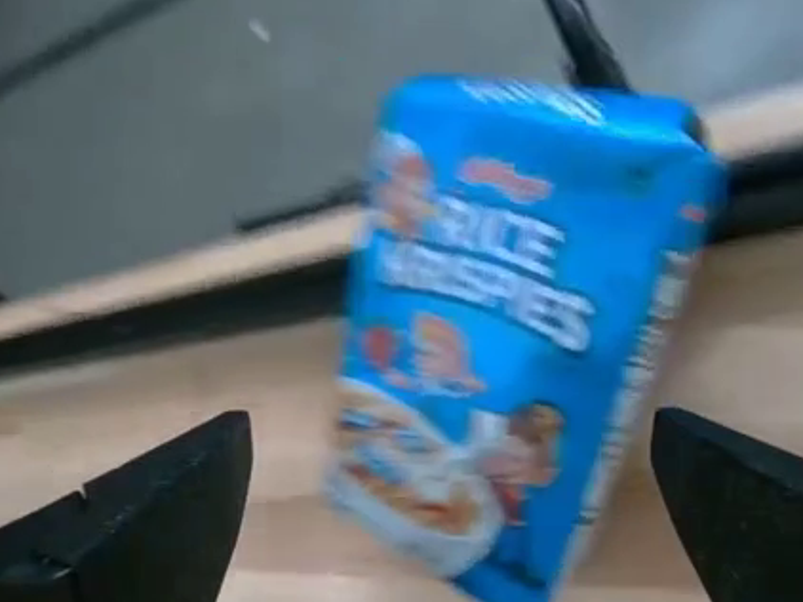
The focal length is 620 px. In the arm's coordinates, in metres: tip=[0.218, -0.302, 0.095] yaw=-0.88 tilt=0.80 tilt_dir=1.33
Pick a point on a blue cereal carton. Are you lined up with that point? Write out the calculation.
Blue cereal carton: pixel (512, 347)
Spot straight below the gripper: (543, 449)
Error right in the picture ≈ -0.004 m
Error up in the picture ≈ 0.024 m
Picture right, in the arm's axes = (cos(yaw), sin(yaw)) = (cos(-0.88), sin(-0.88)) = (0.637, -0.771)
Picture up, in the arm's axes = (-sin(yaw), cos(yaw)) = (0.771, 0.637)
Move = error right * picture right + error up * picture up = -0.004 * (0.637, -0.771) + 0.024 * (0.771, 0.637) = (0.016, 0.018) m
New position = tip + move = (0.218, -0.302) + (0.016, 0.018) = (0.234, -0.284) m
Length of the move = sqrt(0.016^2 + 0.018^2) = 0.024 m
Lined up (within 0.02 m)? 0.024 >= 0.02, so no
